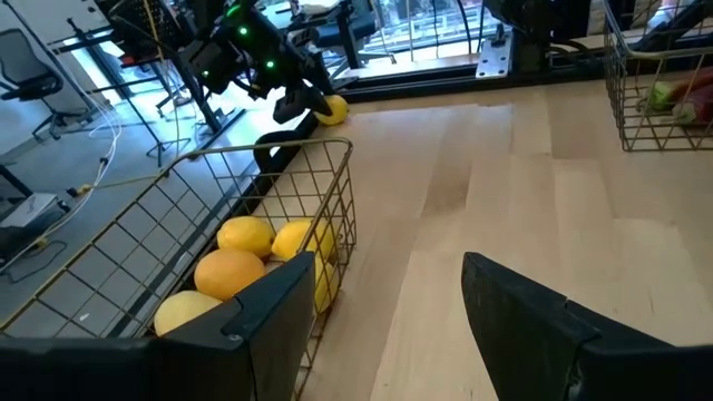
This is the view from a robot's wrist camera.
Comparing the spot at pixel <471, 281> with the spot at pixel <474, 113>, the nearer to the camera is the spot at pixel <471, 281>.
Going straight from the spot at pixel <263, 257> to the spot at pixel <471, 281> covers 33.8 cm.
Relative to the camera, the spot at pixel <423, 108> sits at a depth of 60.2 cm.
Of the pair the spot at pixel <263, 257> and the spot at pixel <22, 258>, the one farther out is the spot at pixel <22, 258>.
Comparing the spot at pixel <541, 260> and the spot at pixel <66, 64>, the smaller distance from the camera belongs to the spot at pixel <541, 260>.
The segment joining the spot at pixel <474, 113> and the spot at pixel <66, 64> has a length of 490.0 cm.
